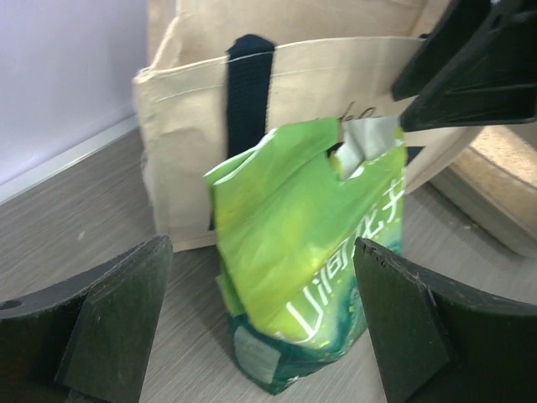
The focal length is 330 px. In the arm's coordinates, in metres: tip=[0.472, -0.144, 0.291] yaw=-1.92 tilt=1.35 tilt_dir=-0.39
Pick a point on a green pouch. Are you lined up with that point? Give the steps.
Green pouch: at (294, 206)
Going straight down, the gripper lands at: (252, 263)
Offset right in the image ~ 0.026 m
Offset up in the image ~ 0.038 m
Image right, in the arm's axes = (cos(yaw), sin(yaw)) = (cos(-1.92), sin(-1.92)) = (-0.342, -0.940)
Image up, in the arm's axes = (-sin(yaw), cos(yaw)) = (0.940, -0.342)
Move = offset right * image right + offset up * image up = 0.026 * (-0.342, -0.940) + 0.038 * (0.940, -0.342) = (0.027, -0.037) m
New position = tip + move = (0.472, -0.144) + (0.027, -0.037) = (0.499, -0.181) m
Distance to move = sqrt(0.027**2 + (-0.037)**2) = 0.046 m
Lined up (within 0.02 m)? 0.046 >= 0.02, so no
